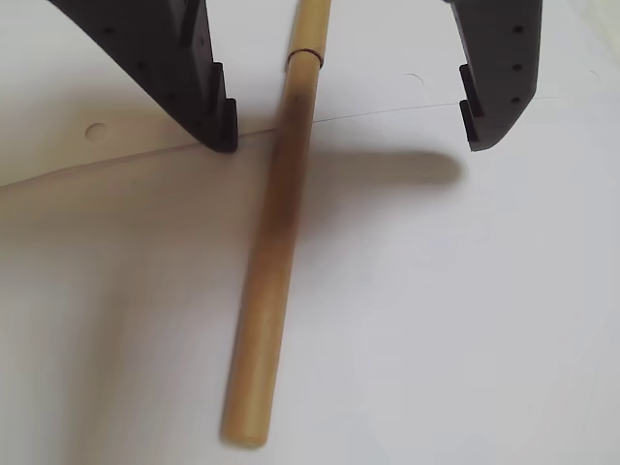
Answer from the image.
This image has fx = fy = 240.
**Estimate the camera's range to pixel <72, 193>. Give it in centimeters. No need to be exact.**
10 centimeters.

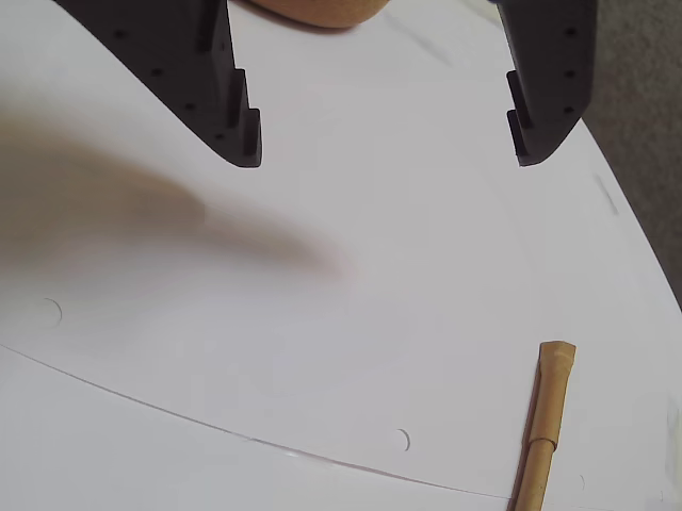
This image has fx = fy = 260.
**Estimate the camera's range to pixel <76, 384>. Give it in centimeters. No need to be exact.**
10 centimeters.

